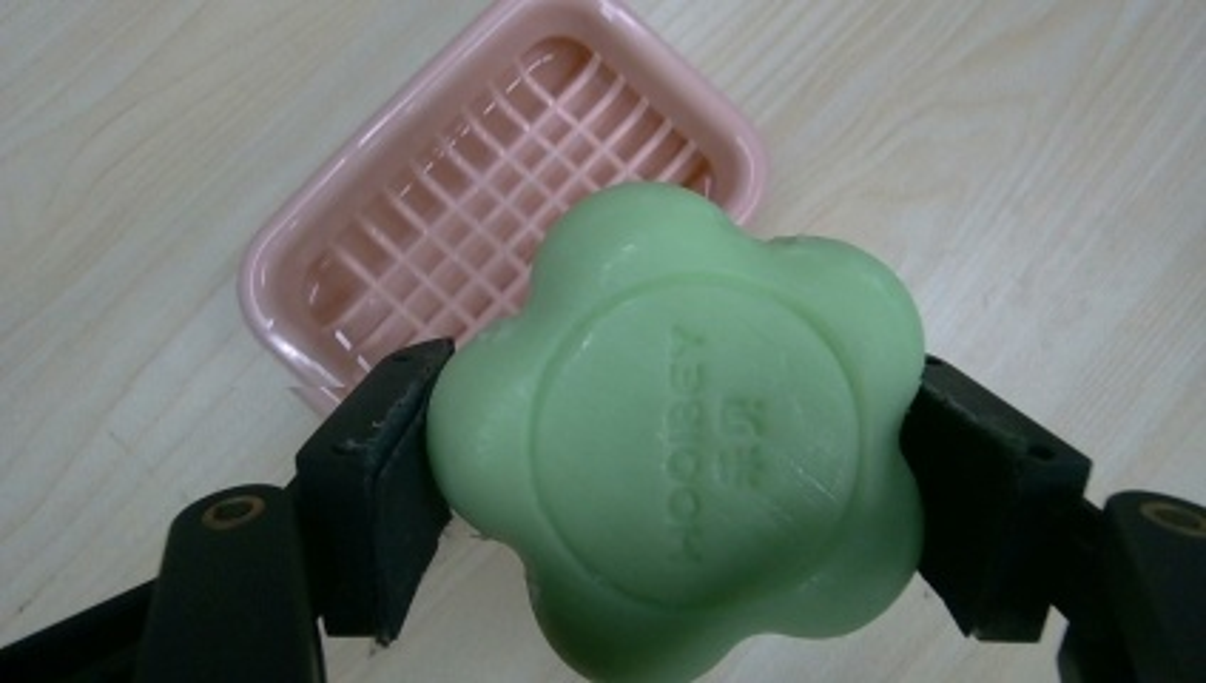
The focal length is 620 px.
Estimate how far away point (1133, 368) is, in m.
0.196
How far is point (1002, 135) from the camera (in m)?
0.197
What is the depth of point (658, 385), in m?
0.072
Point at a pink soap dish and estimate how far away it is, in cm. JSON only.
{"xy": [556, 109], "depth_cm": 17.0}
